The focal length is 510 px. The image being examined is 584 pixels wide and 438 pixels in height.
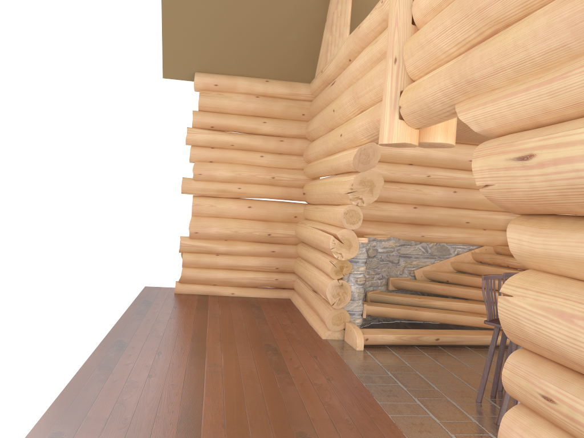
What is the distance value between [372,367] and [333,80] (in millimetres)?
4945

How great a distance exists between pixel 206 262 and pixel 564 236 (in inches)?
319

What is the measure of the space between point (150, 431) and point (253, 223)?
20.7ft

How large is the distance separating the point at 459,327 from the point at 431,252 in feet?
4.48

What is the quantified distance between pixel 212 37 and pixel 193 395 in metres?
6.89

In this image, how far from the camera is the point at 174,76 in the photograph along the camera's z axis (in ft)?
32.7

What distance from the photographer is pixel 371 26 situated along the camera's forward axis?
6278mm

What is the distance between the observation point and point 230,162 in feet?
33.2

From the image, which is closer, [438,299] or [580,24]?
[580,24]

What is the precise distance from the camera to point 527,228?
9.69ft

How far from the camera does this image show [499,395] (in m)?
5.51

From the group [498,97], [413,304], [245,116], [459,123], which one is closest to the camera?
[498,97]

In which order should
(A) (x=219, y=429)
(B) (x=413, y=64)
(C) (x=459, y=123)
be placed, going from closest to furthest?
(A) (x=219, y=429), (B) (x=413, y=64), (C) (x=459, y=123)

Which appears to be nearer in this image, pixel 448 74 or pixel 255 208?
pixel 448 74

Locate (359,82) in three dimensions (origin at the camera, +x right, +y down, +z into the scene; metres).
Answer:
(0.85, -1.73, 6.42)

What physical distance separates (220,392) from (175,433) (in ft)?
3.22

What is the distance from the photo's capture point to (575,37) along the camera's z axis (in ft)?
8.45

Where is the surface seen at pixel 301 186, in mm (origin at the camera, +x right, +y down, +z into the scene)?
(204, -669, 10312)

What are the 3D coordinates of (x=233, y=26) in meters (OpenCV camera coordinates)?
(-1.08, -3.57, 9.38)

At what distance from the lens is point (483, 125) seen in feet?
11.3

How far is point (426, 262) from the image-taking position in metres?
8.92

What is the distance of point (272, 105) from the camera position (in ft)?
33.0

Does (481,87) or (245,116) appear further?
(245,116)
